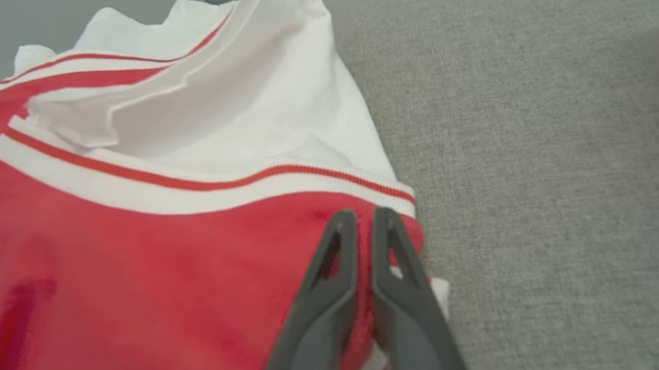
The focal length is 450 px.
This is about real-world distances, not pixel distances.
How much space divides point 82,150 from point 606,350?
0.605 feet

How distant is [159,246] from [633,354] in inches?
5.13

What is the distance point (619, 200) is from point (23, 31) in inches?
28.11

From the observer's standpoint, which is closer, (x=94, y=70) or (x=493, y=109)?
(x=493, y=109)

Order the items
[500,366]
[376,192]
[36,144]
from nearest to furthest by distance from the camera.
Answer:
[500,366] → [376,192] → [36,144]

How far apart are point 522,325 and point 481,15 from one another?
0.165 m

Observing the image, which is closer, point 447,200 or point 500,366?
point 500,366

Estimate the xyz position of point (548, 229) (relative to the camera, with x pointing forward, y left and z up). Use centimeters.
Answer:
(12.9, -6.4, -1.3)

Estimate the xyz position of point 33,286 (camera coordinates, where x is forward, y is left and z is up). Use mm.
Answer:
(134, 88, -30)

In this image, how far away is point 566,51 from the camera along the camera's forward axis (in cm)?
18.5

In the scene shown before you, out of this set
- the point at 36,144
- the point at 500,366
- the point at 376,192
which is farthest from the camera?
the point at 36,144

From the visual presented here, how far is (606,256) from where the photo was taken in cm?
11.9

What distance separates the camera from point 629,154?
141mm

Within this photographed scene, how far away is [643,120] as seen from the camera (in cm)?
14.9

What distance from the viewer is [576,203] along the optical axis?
132 mm

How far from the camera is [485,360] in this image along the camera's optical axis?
0.109 m

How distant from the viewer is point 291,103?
17.2 centimetres

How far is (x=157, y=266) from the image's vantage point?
13.2 cm

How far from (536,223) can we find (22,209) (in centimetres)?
17.1

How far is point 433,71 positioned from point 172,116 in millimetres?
110

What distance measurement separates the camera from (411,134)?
0.168 metres

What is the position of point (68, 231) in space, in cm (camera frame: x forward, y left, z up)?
(14.5, 8.3, -1.5)
